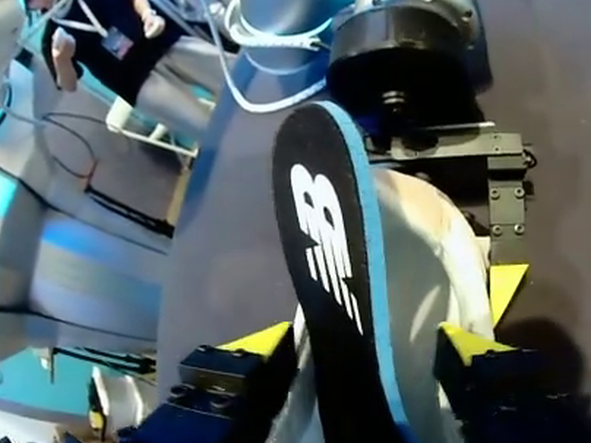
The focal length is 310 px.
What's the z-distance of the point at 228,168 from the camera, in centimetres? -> 39.7 cm
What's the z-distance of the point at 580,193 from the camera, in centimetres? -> 13.5 cm
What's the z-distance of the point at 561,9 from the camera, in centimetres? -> 16.6 cm
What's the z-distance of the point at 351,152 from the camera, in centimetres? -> 8.6 cm
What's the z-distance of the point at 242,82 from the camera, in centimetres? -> 48.0 cm
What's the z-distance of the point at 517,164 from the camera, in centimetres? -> 12.7 cm
